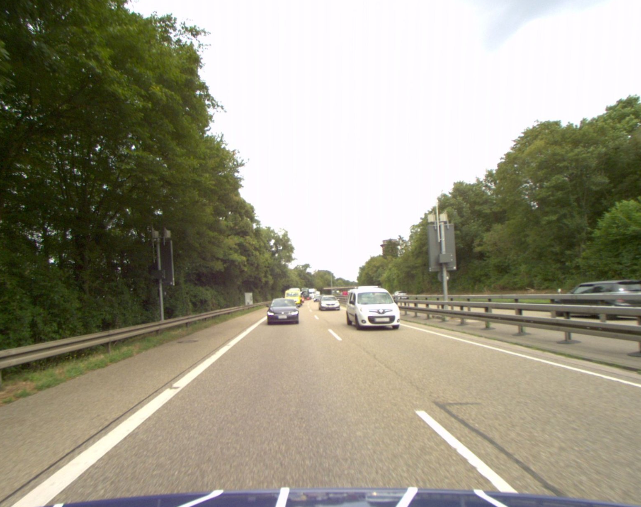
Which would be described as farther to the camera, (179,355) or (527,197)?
(527,197)

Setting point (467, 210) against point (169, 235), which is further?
point (467, 210)

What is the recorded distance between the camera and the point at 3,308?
9.47 meters

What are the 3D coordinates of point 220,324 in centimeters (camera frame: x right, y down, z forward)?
(-627, 435, 2237)

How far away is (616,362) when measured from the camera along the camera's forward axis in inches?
325

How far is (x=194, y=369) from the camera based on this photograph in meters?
8.42

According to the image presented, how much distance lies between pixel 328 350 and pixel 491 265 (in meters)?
44.0

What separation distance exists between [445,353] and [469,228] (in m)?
46.3

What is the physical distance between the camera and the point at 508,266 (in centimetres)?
4771

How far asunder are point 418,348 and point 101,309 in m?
12.0

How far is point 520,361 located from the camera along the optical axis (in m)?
9.01

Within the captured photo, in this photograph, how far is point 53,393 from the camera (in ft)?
20.5

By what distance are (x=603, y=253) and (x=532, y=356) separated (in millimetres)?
30485

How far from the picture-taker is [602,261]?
105 feet

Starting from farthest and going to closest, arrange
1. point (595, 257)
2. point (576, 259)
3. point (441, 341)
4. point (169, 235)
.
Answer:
point (576, 259) > point (595, 257) > point (169, 235) > point (441, 341)

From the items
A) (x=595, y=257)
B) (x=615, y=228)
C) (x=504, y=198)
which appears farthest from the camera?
(x=504, y=198)

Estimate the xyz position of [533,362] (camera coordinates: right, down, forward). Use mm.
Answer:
(4750, 2510, 8826)

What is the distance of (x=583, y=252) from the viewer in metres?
35.7

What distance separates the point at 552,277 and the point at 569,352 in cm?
3450

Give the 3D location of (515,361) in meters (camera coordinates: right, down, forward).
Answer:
(4.42, 2.53, 8.96)

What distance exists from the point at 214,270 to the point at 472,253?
38.0 metres

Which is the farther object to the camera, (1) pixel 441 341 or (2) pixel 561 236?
(2) pixel 561 236

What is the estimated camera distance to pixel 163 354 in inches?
418
